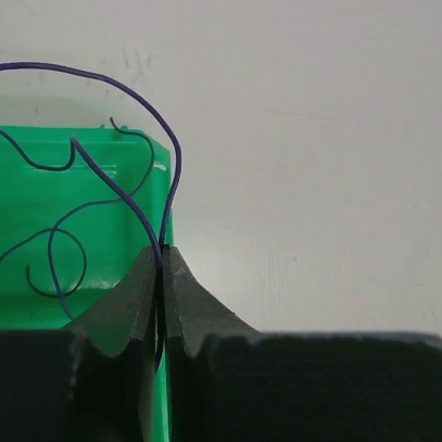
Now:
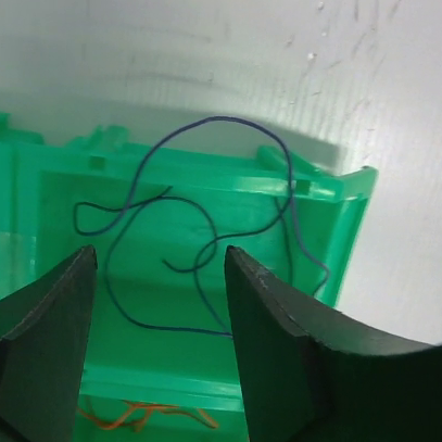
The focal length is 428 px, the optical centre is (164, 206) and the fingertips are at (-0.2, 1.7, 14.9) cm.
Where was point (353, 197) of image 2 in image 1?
[159, 164]
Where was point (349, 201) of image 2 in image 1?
[158, 169]
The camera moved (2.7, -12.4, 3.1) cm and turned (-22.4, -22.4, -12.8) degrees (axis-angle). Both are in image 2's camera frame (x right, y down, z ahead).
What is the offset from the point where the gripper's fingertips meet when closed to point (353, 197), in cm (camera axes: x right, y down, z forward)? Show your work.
Same point in image 1: (159, 164)
Lens distortion: small
With the camera's turn undone = (159, 164) rotated by (22.4, 22.4, 12.8) degrees = (381, -13)
Disparity in y = -13 - 197 = -210 px
Pixels from centre = -13 - 206 = -219 px
Depth = (focal length * move down - pixels from centre * move ahead) / disparity = (428 * (-12.4) - (-219) * 3.1) / (-210) = (-5307.2 - (-678.9)) / (-210) = -4628.3 / (-210) = 22.0 cm
Right of the camera = (x - centre x) * depth / focal length = (353 - 164) * 22.0 / 428 = 9.7 cm
Down from the camera = (y - centre y) * depth / focal length = (197 - 206) * 22.0 / 428 = -0.5 cm
Offset = (right, down, depth) - fingertips = (9.7, -0.5, 22.0) - (-0.2, 1.7, 14.9) = (9.9, -2.2, 7.1) cm
Between the fingers? no
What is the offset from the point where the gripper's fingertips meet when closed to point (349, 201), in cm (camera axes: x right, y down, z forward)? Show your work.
Same point in image 1: (158, 169)
Lens distortion: small
With the camera's turn undone = (158, 169) rotated by (22.4, 22.4, 12.8) degrees = (378, -7)
Disparity in y = -7 - 201 = -208 px
Pixels from centre = -7 - 206 = -213 px
Depth = (focal length * move down - pixels from centre * move ahead) / disparity = (428 * (-12.4) - (-213) * 3.1) / (-208) = (-5307.2 - (-660.3)) / (-208) = -4646.9 / (-208) = 22.3 cm
Right of the camera = (x - centre x) * depth / focal length = (349 - 164) * 22.3 / 428 = 9.6 cm
Down from the camera = (y - centre y) * depth / focal length = (201 - 206) * 22.3 / 428 = -0.3 cm
Offset = (right, down, depth) - fingertips = (9.6, -0.3, 22.3) - (-0.2, 1.7, 14.9) = (9.8, -2.0, 7.4) cm
Between the fingers? no
